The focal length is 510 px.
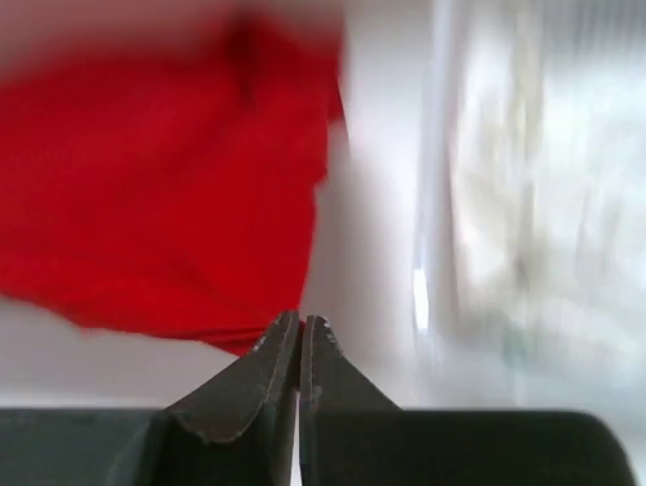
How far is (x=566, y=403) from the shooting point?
34.6 centimetres

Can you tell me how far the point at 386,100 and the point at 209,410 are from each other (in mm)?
431

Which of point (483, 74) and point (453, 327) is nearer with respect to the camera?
point (453, 327)

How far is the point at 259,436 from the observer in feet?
0.236

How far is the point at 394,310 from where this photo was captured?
41.1 cm

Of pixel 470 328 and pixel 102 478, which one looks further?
pixel 470 328

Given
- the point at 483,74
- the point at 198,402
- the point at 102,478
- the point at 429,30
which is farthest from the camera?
the point at 429,30

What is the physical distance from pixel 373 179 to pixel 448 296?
0.522ft

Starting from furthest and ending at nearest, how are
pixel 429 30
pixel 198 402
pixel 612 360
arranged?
pixel 429 30, pixel 612 360, pixel 198 402

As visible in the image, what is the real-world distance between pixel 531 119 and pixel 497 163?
41 millimetres

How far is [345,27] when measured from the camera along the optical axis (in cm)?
50.7

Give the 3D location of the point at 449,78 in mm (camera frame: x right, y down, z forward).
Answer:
(91, -117, 370)

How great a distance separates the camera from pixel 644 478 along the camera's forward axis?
33.5 cm

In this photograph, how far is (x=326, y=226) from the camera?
17.63 inches

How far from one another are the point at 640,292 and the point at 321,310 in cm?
23.1

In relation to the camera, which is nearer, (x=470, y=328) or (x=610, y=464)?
(x=610, y=464)

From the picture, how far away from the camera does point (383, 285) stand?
0.420 m

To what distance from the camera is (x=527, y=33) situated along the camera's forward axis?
0.372 meters

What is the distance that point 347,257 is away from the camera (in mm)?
435

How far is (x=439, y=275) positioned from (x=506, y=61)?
0.164 metres

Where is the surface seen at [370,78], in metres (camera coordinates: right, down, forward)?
(0.045, -0.154, 0.485)

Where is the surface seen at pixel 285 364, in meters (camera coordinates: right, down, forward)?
(-0.008, 0.026, 0.105)

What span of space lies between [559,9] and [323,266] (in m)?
0.263
